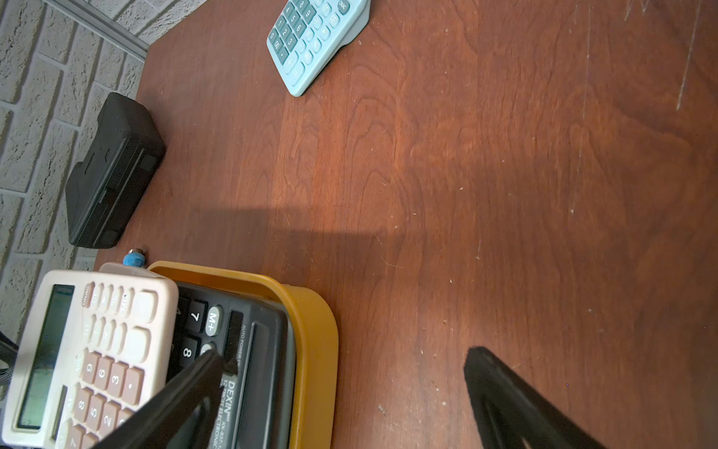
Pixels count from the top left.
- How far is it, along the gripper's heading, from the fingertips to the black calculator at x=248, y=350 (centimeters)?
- 3.8 centimeters
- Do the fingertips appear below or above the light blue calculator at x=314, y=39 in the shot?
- below
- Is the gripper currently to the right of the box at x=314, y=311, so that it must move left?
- yes
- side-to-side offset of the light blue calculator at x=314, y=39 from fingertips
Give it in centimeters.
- left: 3.6 centimeters
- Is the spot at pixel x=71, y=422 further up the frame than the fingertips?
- no
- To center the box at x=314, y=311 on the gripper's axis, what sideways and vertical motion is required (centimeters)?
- left: 2.4 centimeters; down: 4.8 centimeters
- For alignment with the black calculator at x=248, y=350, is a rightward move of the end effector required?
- no
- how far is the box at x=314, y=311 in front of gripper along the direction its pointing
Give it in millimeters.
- 72 millimeters
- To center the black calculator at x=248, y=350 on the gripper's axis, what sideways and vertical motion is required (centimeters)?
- left: 5.9 centimeters; down: 4.2 centimeters
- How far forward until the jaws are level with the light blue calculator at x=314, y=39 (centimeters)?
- 25.3 centimeters
